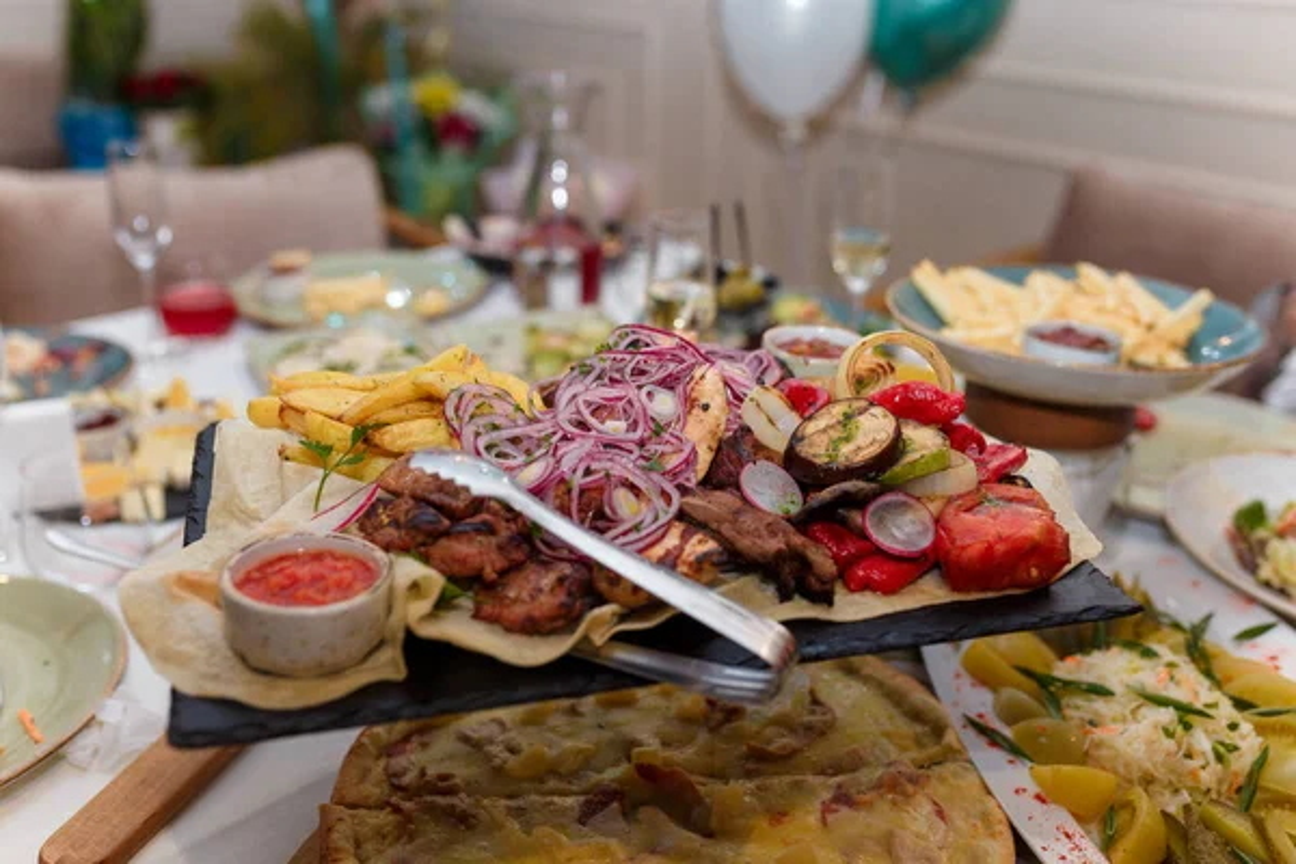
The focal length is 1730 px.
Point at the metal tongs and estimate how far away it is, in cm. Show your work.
Location: (653, 584)
Edges: (424, 450), (778, 687)
Size in the image = sqrt((778 - 424)^2 + (687 - 450)^2) = 426 px
Physical size: about 19.1 cm
Depth = focal length * physical size / size in the image = 1730 * 19.1 / 426 = 77.6 cm
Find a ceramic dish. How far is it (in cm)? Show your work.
Location: (1089, 381)
Edges: (895, 316), (1249, 359)
Size in the image = sqrt((1249 - 895)^2 + (359 - 316)^2) = 357 px
Physical size: about 22.9 cm
Depth = focal length * physical size / size in the image = 1730 * 22.9 / 357 = 111.0 cm
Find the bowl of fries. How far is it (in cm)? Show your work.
Location: (1087, 301)
Edges: (888, 305), (1260, 348)
Size in the image = sqrt((1260 - 888)^2 + (348 - 305)^2) = 374 px
Physical size: about 26.2 cm
Depth = focal length * physical size / size in the image = 1730 * 26.2 / 374 = 121.2 cm
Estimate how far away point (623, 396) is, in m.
0.898
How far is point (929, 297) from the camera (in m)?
1.248
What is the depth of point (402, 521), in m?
0.832
